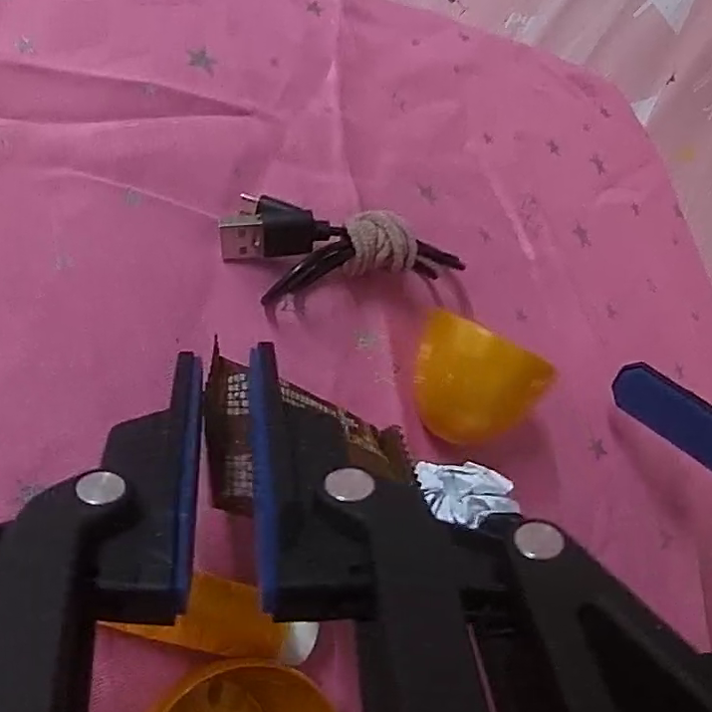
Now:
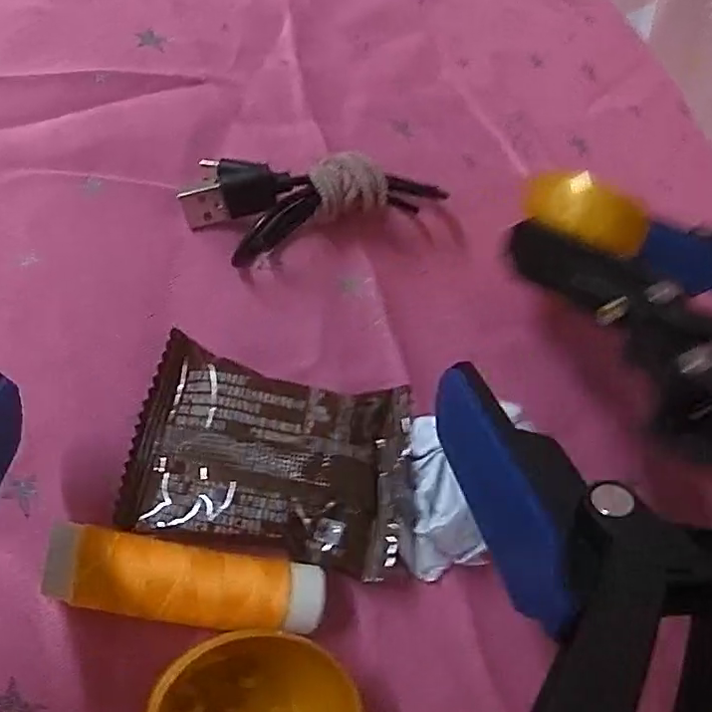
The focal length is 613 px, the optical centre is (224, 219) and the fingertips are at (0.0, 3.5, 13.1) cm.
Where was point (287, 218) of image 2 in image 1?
[322, 267]
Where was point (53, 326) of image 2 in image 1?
[79, 334]
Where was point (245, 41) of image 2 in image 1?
[292, 79]
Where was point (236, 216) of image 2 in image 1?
[269, 255]
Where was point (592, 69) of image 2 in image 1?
[601, 161]
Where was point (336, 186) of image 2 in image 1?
[370, 243]
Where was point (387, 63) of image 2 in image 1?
[420, 125]
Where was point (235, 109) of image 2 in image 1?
[276, 146]
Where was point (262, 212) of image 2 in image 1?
[297, 256]
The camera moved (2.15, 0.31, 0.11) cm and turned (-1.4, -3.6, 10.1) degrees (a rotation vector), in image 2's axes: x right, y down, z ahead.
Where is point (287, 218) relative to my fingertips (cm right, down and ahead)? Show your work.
Match in image 1: (322, 267)
Lens distortion: small
With the camera's turn undone = (322, 267) rotated by (1.4, 3.6, -10.1) degrees = (367, 231)
Shift in x = 367 - 287 = 80 px
Pixels from centre = 367 - 224 = 143 px
Depth = (focal length × move right - pixels from centre × move ahead) / shift = (613 × 2.15 - 143 × 0.11) / 80 = (1317.95 - 15.73) / 80 = 1302.22 / 80 = 16.3 cm
Right of the camera = (x - centre x) × depth / focal length = (287 - 224) × 16.3 / 613 = 1.7 cm
Down from the camera = (y - centre y) × depth / focal length = (218 - 219) × 16.3 / 613 = 0.0 cm
Offset = (right, down, depth) - fingertips = (1.7, 0.0, 16.3) - (0.0, 3.5, 13.1) = (1.7, -3.5, 3.2) cm
Would the fingertips close on that exact spot? no
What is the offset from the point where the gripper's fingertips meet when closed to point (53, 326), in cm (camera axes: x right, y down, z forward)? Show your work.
Match in image 1: (79, 334)
Lens distortion: small
With the camera's turn undone = (79, 334) rotated by (1.4, 3.6, -10.1) degrees = (140, 337)
Shift in x = 140 - 53 = 87 px
Pixels from centre = 140 - 224 = -84 px
Depth = (focal length × move right - pixels from centre × move ahead) / shift = (613 × 2.15 - (-84) × 0.11) / 87 = (1317.95 - (-9.24)) / 87 = 1327.19 / 87 = 15.3 cm
Right of the camera ≈ -4.4 cm
Down from the camera ≈ 2.8 cm
Offset = (right, down, depth) - fingertips = (-4.4, 2.8, 15.3) - (0.0, 3.5, 13.1) = (-4.4, -0.7, 2.2) cm
Would the fingertips close on that exact spot? no
